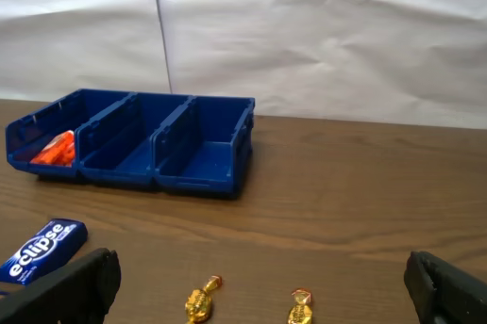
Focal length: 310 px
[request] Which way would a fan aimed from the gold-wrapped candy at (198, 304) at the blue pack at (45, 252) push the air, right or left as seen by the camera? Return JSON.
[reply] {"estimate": "left"}
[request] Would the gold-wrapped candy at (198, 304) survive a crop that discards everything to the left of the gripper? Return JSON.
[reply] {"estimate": "no"}
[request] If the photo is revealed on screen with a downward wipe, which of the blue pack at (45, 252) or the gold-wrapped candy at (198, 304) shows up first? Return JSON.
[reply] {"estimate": "the blue pack"}
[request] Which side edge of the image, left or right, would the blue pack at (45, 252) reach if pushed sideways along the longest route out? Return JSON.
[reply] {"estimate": "right"}
